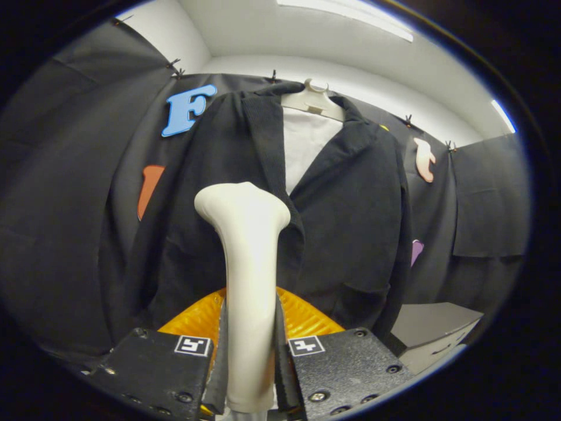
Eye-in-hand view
- Judge whether the garment steamer at 246,280 lies more than 0.17 meters away from the camera. (Y/N)
= N.
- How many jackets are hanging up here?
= There is one jacket.
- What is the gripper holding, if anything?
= It is holding a smooth white tool with a long handle and a wider, flared head.
- Depth of the surface at 238,148 from the viewer (meters)? Digits only.
= 0.256
- How far away does the dark jacket at 337,216 sit from the point where this was shot (meters)? Digits only.
= 0.249
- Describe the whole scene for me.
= A dark jacket hangs in front of black cloth that covers the walls, with a white ceiling and a light above. Colorful flat shapes, some of them letters, are fixed to the cloth. In the foreground, a gripper points toward the jacket.
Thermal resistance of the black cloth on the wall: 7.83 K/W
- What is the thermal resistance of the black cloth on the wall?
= It is 7.83 K/W.
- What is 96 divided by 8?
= 12
- How far does the spot at 305,149 lie from the point of view of this shot (meters)? Digits only.
= 0.280
